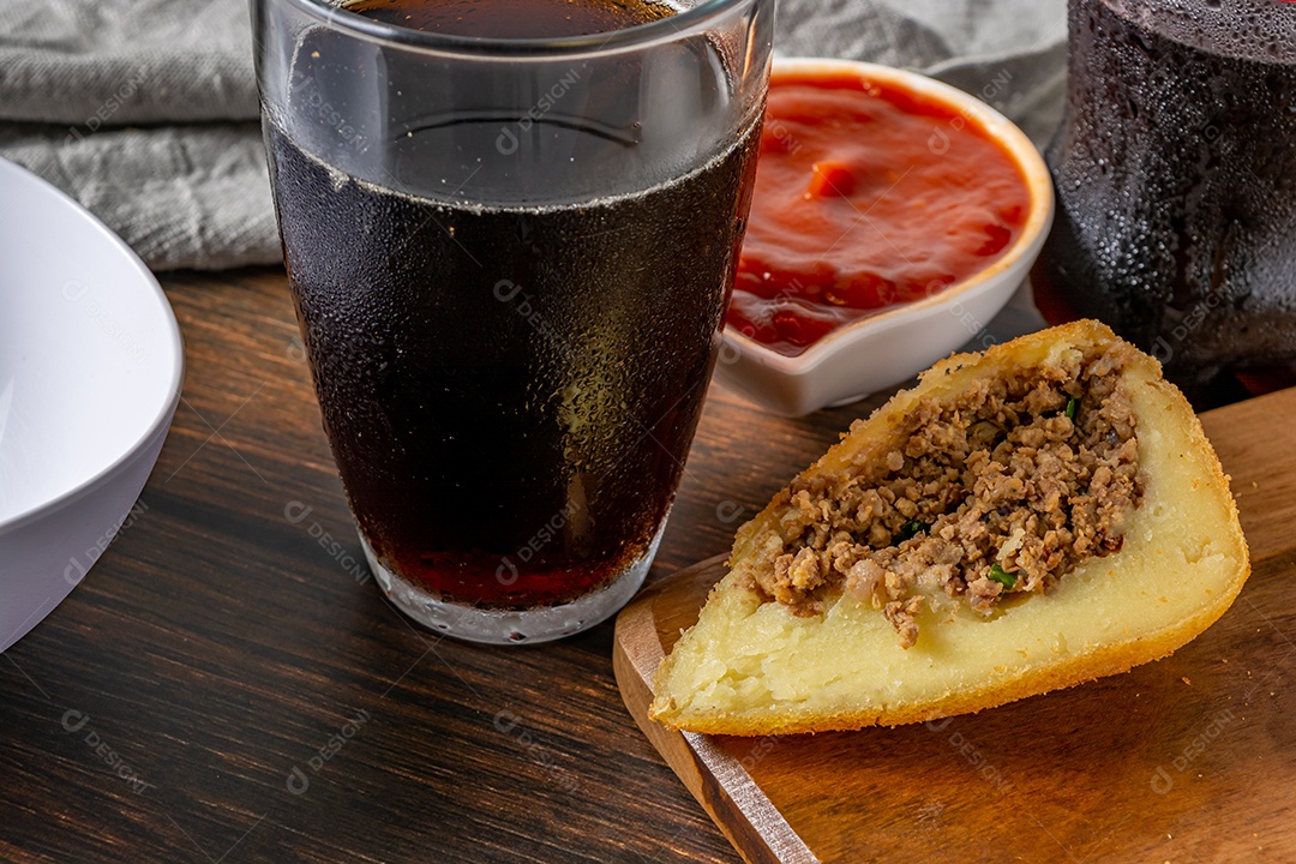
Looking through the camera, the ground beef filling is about 324 millimetres away.
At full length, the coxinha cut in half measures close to 86 millimetres.
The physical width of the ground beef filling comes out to 31 millimetres.
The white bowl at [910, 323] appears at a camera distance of 356 millimetres.
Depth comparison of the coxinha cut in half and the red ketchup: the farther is the red ketchup.
